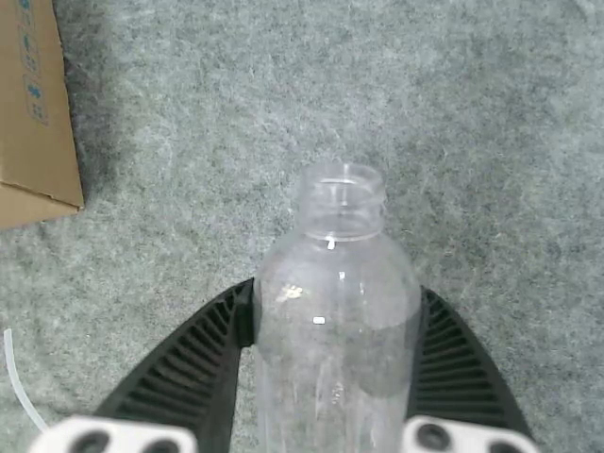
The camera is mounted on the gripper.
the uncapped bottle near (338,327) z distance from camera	11 centimetres.
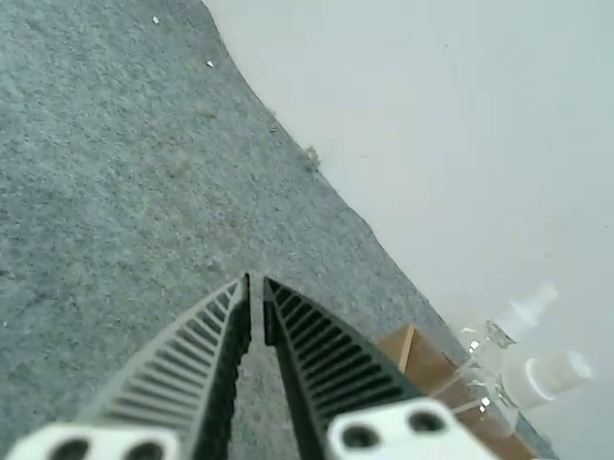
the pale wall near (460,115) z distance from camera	43 centimetres.
